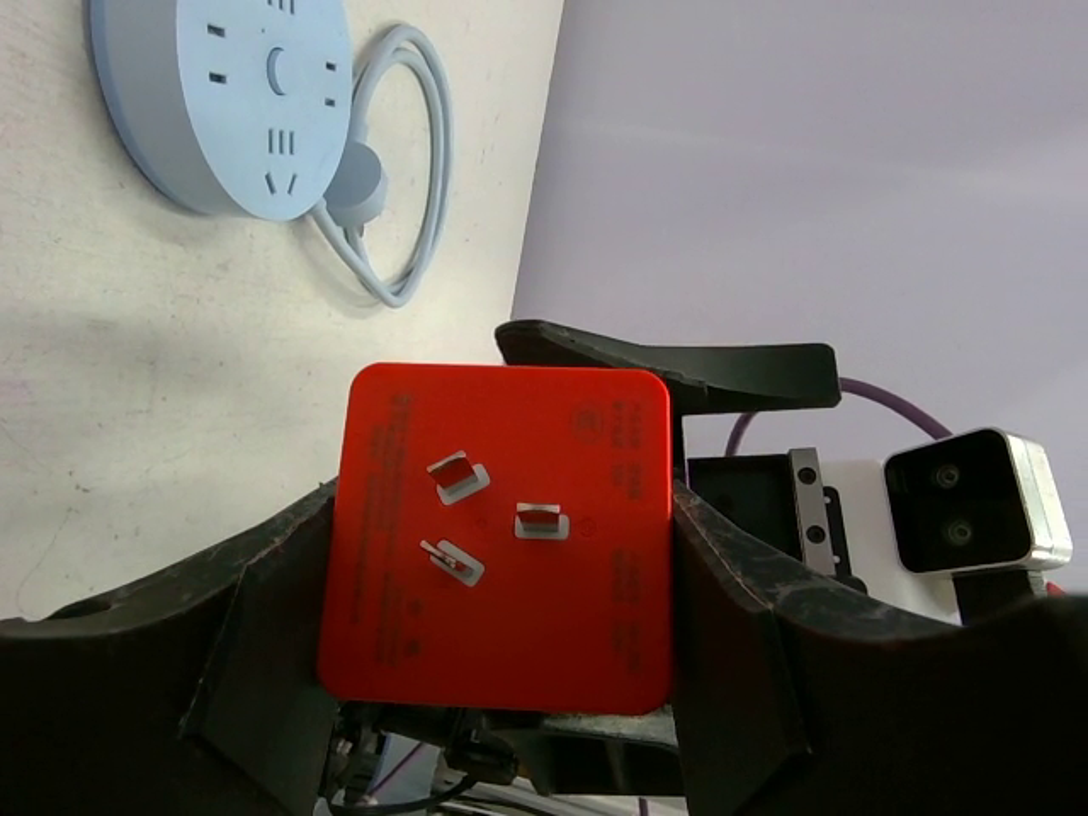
Q: Give the depth of the plug at (578, 629) relative to the camera. A rough figure will do.
A: 4 inches
Q: What's the grasp width for the plug at (578, 629)? A rough figure will do.
A: 2 inches
Q: What is the depth value of the round pale-blue strip at (221, 94)? A rough figure will do.
A: 8 inches
